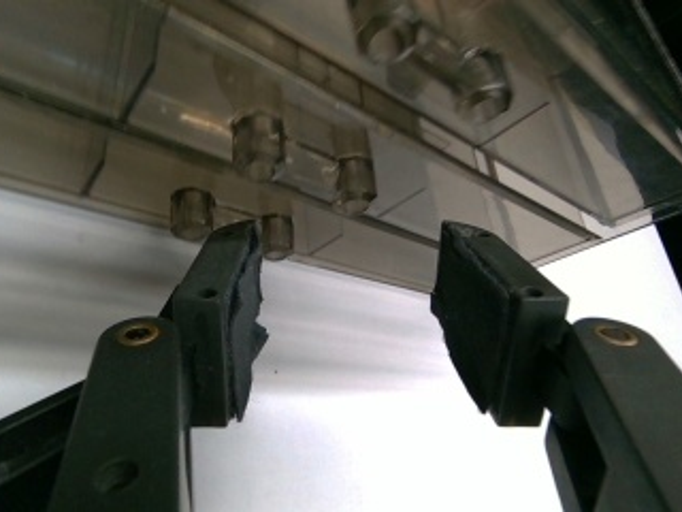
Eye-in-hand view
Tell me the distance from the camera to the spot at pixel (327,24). 7.6 centimetres
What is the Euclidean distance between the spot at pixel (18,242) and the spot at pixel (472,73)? 10.4 centimetres
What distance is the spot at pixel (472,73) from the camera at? 8.6 centimetres
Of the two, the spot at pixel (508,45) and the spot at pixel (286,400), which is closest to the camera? The spot at pixel (508,45)
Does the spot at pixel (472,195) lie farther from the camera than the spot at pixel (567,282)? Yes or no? No
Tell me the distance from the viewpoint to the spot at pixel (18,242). 10.3 centimetres
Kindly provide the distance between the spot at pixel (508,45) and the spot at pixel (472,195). 4.7 centimetres
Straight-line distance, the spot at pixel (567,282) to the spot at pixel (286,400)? 23.1 centimetres
